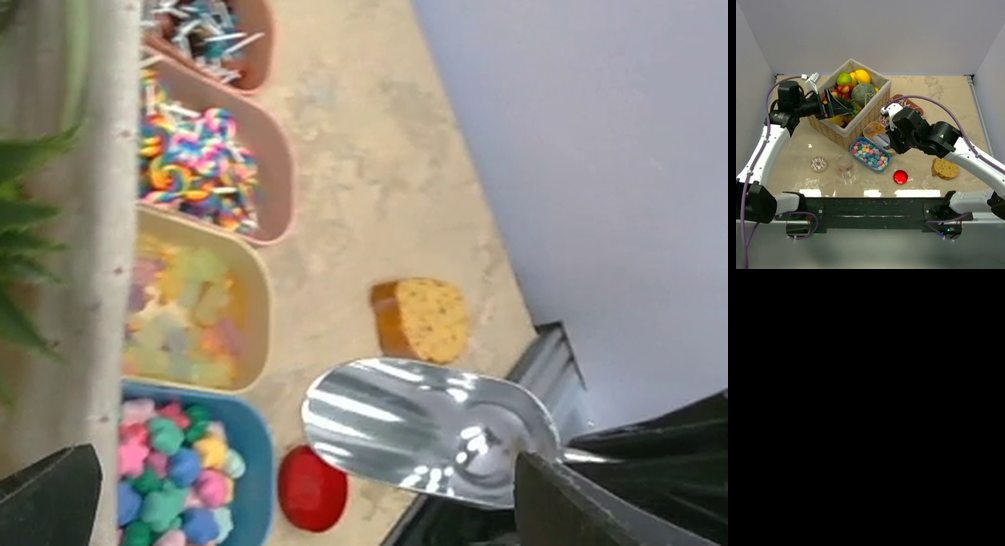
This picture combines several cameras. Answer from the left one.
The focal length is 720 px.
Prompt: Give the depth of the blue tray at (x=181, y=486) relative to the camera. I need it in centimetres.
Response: About 41.7 cm from the camera.

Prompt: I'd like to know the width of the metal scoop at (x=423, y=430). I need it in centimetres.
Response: Something like 5.6 cm.

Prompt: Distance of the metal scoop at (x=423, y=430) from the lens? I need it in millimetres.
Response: It's about 312 mm away.

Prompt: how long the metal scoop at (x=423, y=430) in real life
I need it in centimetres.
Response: It measures roughly 11.4 cm.

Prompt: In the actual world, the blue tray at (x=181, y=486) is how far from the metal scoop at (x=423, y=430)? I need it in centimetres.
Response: approx 17.3 cm

